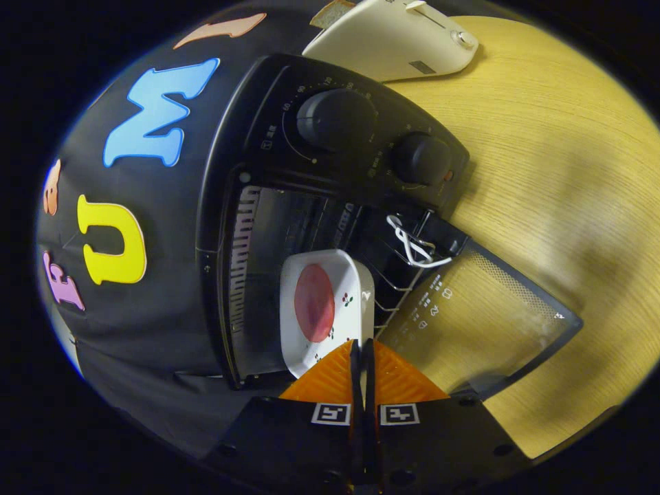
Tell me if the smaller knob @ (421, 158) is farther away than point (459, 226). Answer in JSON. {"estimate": false}
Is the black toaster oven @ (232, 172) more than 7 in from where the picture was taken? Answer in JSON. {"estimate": false}
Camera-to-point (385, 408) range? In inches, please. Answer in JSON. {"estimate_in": 2.3}
